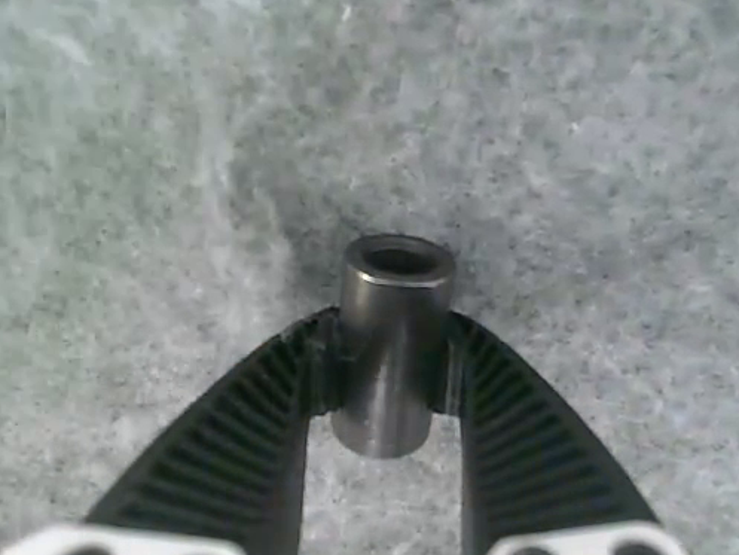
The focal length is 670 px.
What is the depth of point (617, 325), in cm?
12.6
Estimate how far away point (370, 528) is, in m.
0.144
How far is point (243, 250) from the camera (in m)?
0.126
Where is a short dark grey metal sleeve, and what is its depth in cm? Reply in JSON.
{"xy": [397, 276], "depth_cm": 10.8}
